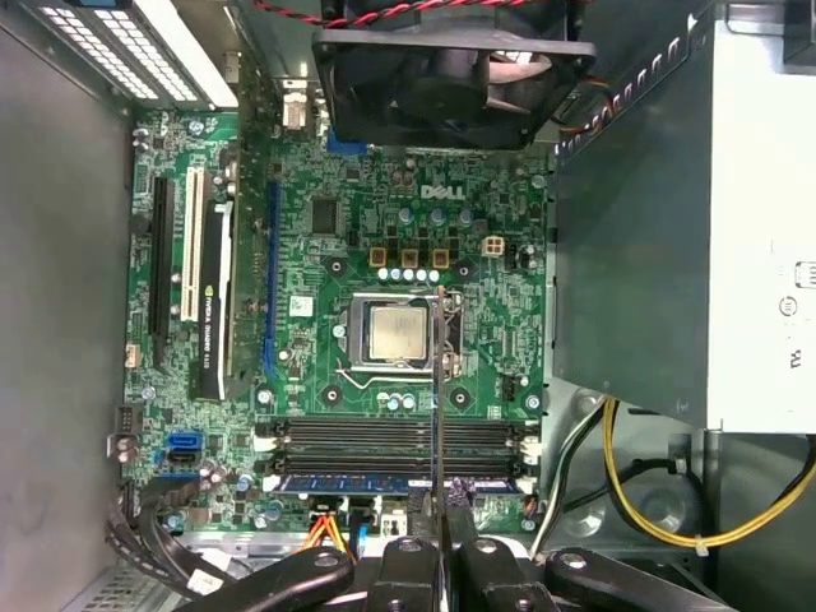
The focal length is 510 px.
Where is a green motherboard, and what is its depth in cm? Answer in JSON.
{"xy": [296, 251], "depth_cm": 29.6}
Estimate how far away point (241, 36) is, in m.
0.215
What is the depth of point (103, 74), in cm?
24.9
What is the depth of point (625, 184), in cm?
22.3
